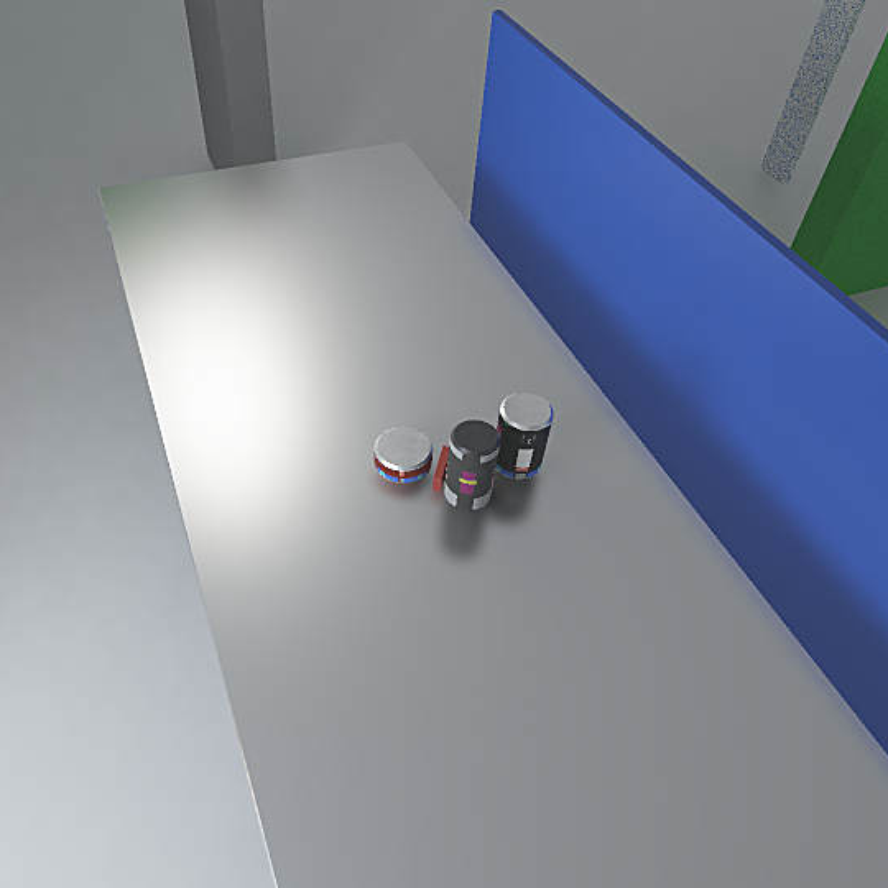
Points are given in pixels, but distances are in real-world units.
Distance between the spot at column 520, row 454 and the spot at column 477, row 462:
103 mm
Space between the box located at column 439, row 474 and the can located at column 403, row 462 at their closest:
10 mm
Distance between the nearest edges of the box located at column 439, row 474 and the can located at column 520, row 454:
61 mm
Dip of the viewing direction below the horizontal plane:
47°
